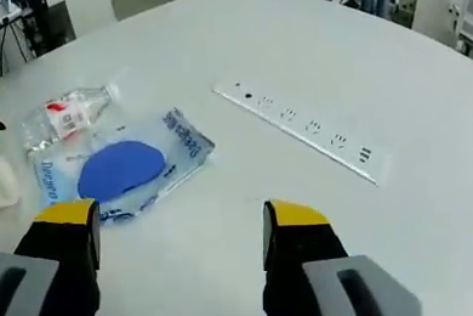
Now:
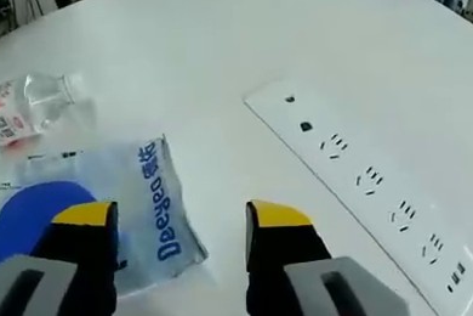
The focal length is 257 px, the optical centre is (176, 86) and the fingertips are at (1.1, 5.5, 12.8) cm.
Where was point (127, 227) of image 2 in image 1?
[169, 151]
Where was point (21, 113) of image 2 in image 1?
[82, 110]
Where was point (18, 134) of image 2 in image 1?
[77, 126]
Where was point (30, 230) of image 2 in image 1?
[115, 169]
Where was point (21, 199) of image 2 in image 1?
[97, 158]
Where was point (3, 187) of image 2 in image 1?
[76, 158]
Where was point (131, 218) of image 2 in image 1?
[170, 146]
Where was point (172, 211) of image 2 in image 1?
[192, 134]
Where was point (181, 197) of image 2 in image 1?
[194, 128]
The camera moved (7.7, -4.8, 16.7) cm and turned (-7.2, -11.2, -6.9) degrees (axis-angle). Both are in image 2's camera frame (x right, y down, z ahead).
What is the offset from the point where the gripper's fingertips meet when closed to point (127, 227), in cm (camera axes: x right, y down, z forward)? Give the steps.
Match in image 1: (169, 151)
Lens distortion: too large to triangulate
Estimated depth ≈ 14.5 cm
Right of the camera ≈ -3.1 cm
Down from the camera ≈ 9.1 cm
From the fingertips = (right, down, depth) - fingertips = (-3.1, 9.1, 14.5) - (1.1, 5.5, 12.8) = (-4.2, 3.6, 1.7) cm
Is that point where the fingertips would close? no
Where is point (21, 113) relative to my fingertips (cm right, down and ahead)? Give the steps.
Match in image 1: (82, 110)
Lens distortion: too large to triangulate
Estimated depth ≈ 20.3 cm
Right of the camera ≈ -14.2 cm
Down from the camera ≈ 2.5 cm
From the fingertips = (right, down, depth) - fingertips = (-14.2, 2.5, 20.3) - (1.1, 5.5, 12.8) = (-15.3, -3.0, 7.5) cm
Is that point where the fingertips would close? no
